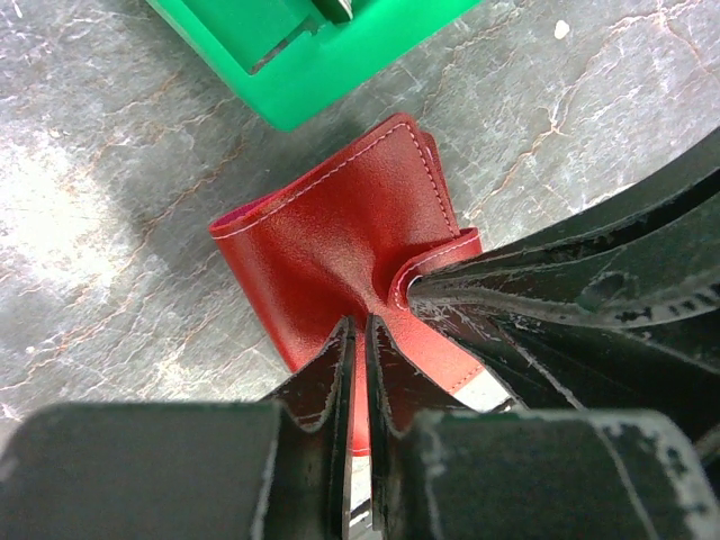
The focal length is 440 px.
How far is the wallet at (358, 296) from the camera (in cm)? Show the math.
Actual span ~ 8.0 cm
Edge pixels: (275, 346), (474, 228)
Span in pixels = sqrt((474 - 275)**2 + (346 - 228)**2) = 231 px
Depth = focal length * actual span / span in pixels = 440 * 8.0 / 231 = 15.2 cm
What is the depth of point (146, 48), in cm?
11.5
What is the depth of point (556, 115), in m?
0.178
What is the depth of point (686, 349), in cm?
6.3
